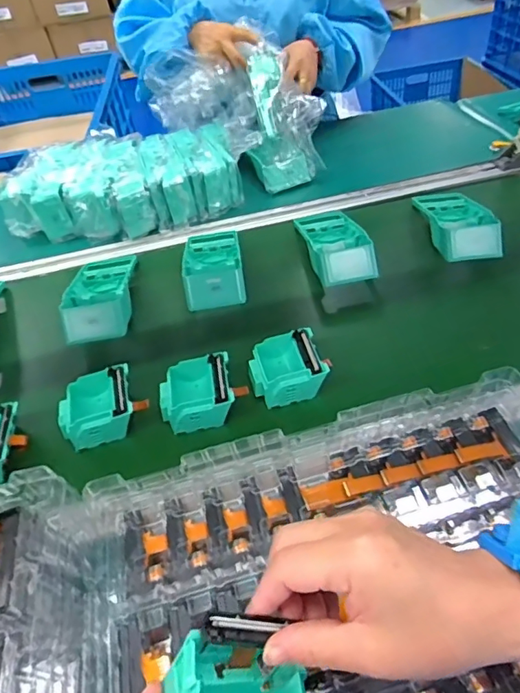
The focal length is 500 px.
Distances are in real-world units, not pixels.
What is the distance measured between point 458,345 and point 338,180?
2.117ft

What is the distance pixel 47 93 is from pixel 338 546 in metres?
1.851

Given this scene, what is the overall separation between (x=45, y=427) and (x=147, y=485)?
22.5 cm

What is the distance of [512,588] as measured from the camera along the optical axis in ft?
0.826

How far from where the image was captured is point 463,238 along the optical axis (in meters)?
0.686

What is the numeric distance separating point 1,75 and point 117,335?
144.8 centimetres

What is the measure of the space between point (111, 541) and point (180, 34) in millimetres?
839

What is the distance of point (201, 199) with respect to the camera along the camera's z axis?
0.828m

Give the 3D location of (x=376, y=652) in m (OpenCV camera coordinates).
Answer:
(0.055, 0.141, 0.241)

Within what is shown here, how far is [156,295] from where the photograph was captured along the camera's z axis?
743 millimetres

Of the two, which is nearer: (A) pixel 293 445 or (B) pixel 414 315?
(A) pixel 293 445

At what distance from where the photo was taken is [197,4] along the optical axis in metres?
0.857

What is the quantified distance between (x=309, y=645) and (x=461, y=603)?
0.076 metres

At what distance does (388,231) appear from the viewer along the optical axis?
79.3cm

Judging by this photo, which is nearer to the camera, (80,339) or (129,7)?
(80,339)

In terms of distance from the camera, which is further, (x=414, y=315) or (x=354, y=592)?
(x=414, y=315)

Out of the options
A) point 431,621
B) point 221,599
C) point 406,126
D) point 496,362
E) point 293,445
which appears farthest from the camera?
point 406,126

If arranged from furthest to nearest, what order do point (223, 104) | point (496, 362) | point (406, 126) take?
point (406, 126), point (223, 104), point (496, 362)

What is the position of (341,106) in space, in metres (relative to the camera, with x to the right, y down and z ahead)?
(0.335, -0.989, 1.966)

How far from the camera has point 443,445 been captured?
0.441 m

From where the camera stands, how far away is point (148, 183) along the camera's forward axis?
783 mm

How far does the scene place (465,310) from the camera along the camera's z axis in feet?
2.065

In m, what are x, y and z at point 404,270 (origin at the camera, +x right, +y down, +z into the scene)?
(0.215, -0.114, 0.725)
